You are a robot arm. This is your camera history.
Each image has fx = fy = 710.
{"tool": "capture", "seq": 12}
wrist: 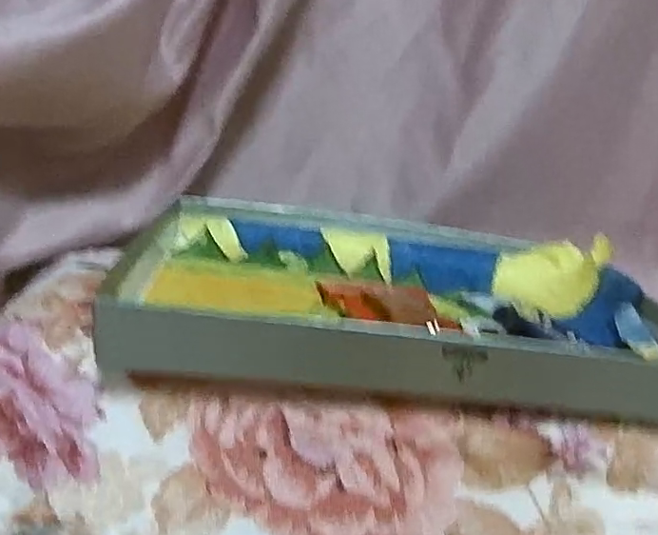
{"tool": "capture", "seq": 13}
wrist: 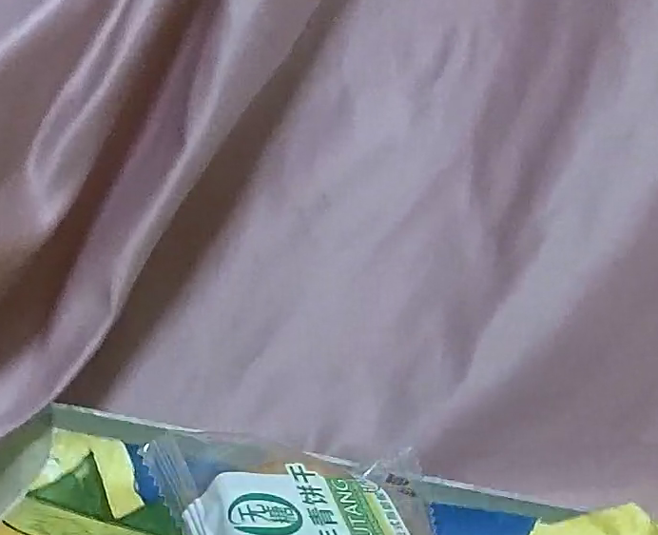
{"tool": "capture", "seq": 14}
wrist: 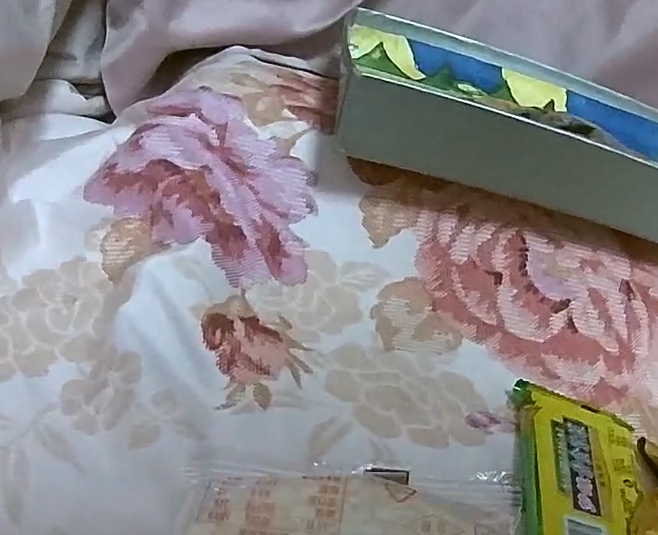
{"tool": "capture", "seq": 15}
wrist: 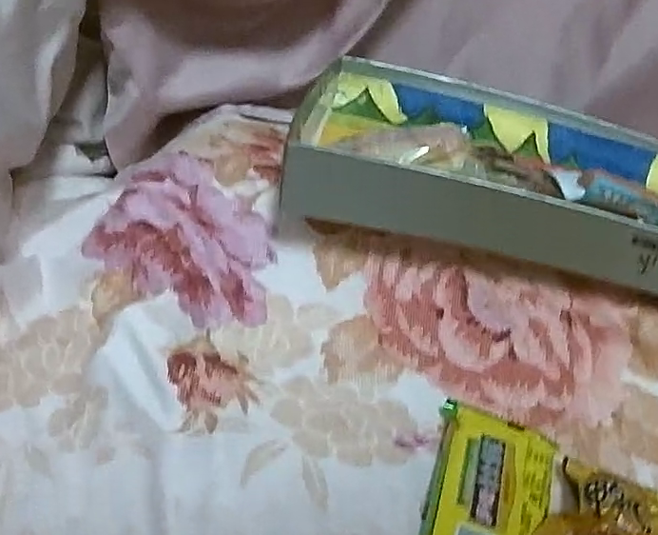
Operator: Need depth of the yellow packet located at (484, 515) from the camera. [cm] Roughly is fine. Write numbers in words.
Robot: Twenty-seven centimetres
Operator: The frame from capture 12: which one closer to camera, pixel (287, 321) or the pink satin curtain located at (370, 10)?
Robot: Pixel (287, 321)
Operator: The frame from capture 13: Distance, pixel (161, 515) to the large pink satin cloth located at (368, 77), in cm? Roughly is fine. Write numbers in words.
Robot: Thirty centimetres
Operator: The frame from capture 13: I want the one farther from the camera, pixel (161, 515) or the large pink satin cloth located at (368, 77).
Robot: The large pink satin cloth located at (368, 77)
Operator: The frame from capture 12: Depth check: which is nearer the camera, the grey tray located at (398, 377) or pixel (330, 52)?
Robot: The grey tray located at (398, 377)
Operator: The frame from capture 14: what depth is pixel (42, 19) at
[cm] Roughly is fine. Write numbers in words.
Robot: Thirty-one centimetres
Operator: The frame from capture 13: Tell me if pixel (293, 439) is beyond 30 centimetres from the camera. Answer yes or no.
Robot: Yes
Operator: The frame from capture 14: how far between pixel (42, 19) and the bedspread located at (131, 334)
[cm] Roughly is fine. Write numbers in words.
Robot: Seventeen centimetres
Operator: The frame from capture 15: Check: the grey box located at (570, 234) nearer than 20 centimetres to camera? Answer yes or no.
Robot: No
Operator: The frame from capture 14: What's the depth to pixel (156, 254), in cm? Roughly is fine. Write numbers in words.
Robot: Twenty-eight centimetres
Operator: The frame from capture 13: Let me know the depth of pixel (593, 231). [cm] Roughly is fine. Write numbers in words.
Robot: Forty-three centimetres
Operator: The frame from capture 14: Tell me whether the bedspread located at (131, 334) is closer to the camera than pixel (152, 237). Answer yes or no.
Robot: Yes
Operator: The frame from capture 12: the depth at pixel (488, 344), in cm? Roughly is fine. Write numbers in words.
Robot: Thirty-four centimetres
